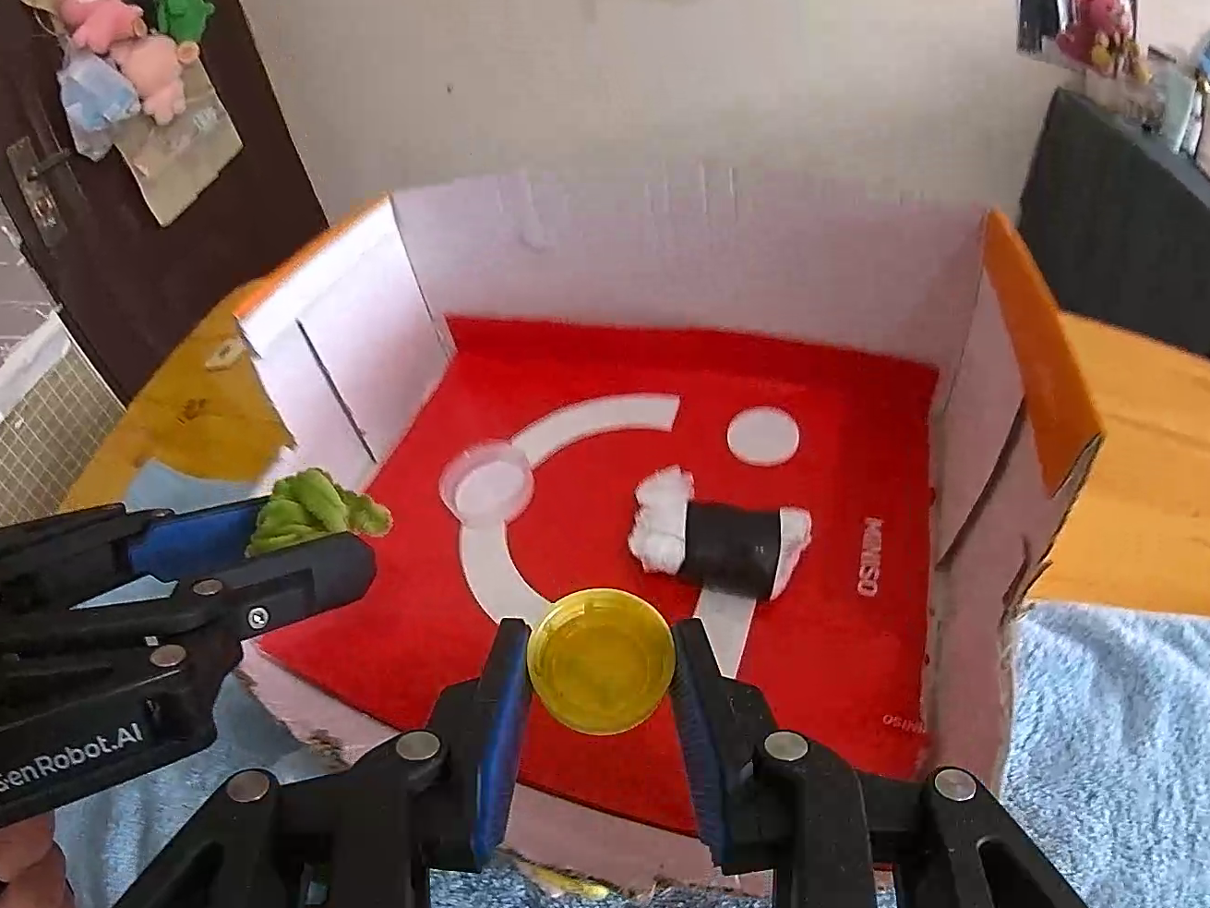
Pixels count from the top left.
the yellow plastic lid width across ... 3 centimetres.
the yellow plastic lid depth (from camera) ... 12 centimetres.
